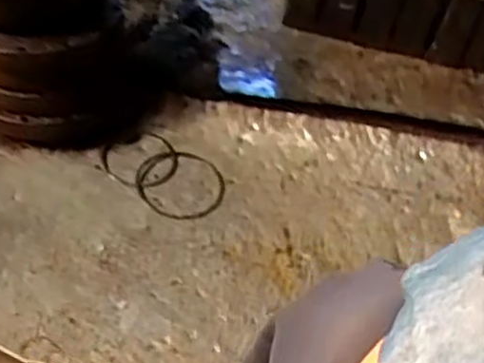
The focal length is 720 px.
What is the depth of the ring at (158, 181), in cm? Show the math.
Edges: (134, 184), (225, 184)
True size ≈ 14.0 cm
Size in the image = 225 - 134 = 91 px
Depth = focal length × true size / size in the image = 720 × 14.0 / 91 = 110.8 cm
